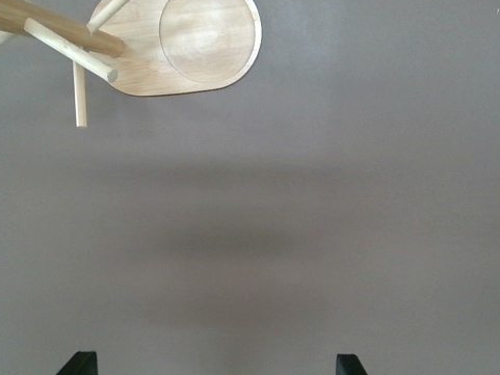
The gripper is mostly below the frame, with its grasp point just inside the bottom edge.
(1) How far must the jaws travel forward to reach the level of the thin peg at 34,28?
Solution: about 12.9 centimetres
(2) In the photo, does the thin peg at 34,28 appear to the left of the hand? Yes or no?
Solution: yes
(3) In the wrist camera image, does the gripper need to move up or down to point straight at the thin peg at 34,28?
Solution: up
